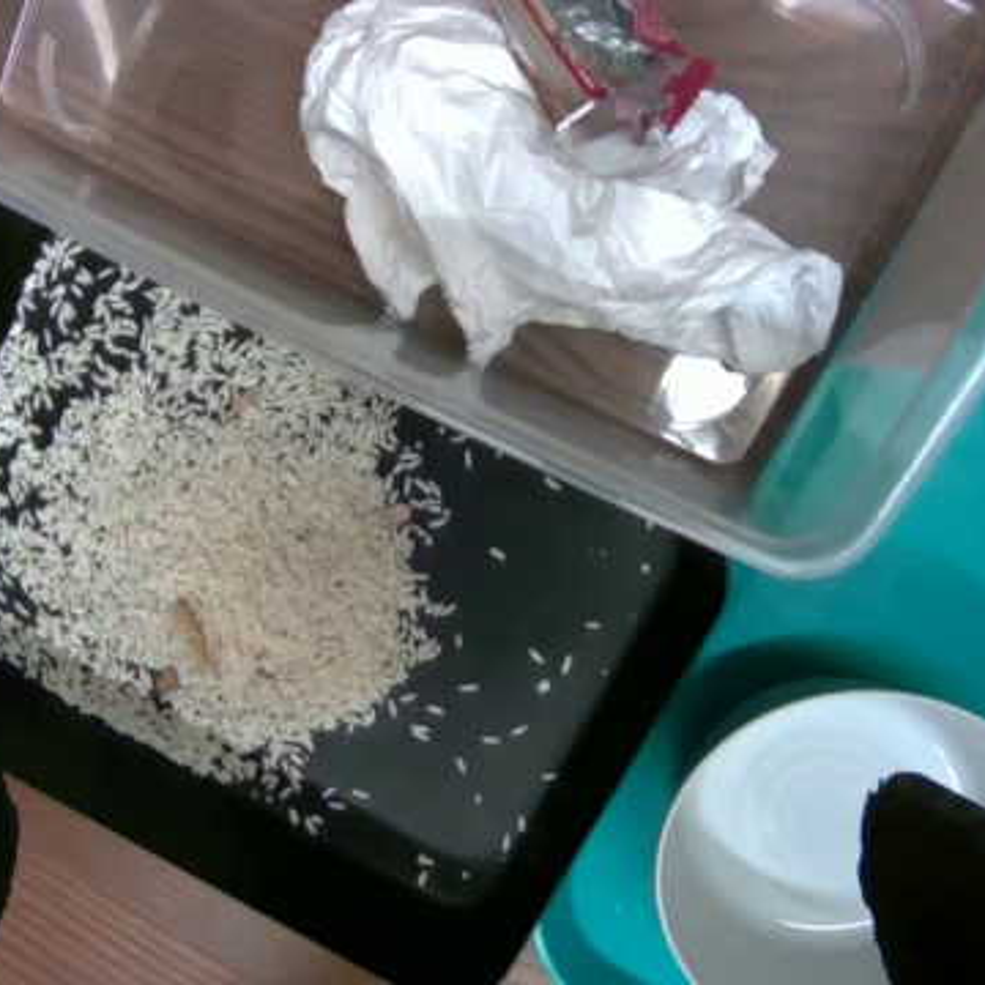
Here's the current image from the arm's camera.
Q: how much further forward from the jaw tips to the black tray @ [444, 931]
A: 15.0 cm
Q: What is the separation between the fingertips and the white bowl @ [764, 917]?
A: 26.9 cm
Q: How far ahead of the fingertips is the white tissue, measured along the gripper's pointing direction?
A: 17.8 cm
